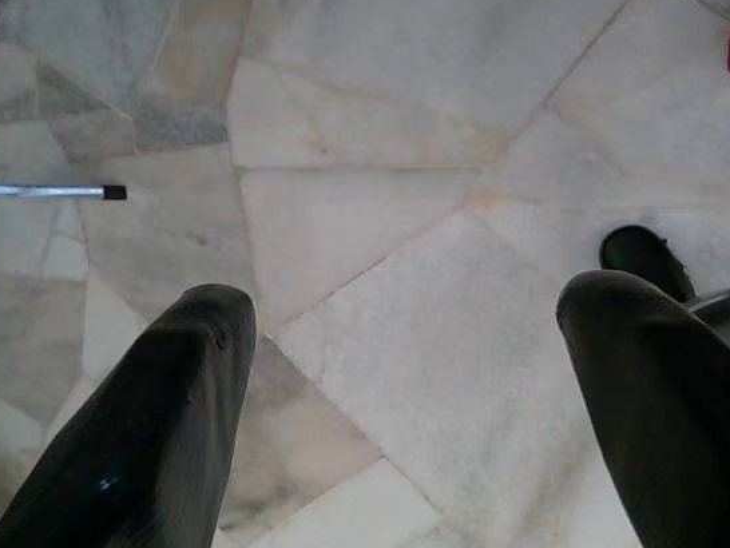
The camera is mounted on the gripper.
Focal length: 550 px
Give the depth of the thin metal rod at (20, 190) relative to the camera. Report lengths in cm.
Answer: 77.7
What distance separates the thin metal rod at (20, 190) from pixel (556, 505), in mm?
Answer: 834
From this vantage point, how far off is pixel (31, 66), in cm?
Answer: 87.4
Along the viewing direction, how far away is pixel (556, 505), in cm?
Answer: 64.1
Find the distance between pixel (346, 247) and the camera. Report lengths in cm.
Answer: 70.1
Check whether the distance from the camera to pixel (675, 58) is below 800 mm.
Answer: yep
